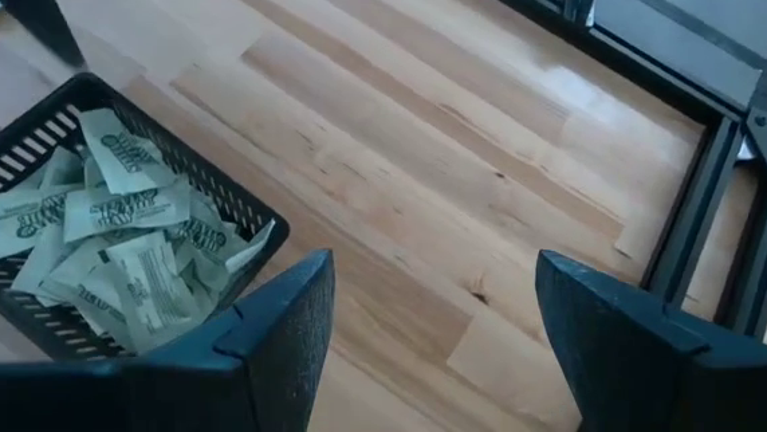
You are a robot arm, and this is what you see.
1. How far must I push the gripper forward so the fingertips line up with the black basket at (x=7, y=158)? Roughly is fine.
13 centimeters
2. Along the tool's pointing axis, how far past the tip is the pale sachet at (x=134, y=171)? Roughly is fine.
14 centimeters
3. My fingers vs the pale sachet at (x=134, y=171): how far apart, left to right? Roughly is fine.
Left by 16 centimeters
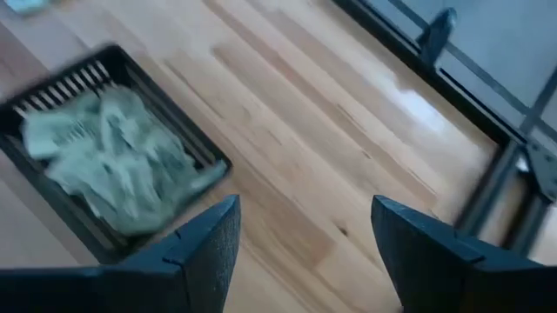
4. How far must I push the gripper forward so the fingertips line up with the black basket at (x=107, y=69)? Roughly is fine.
17 centimeters
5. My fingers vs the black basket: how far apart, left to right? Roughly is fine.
Left by 17 centimeters
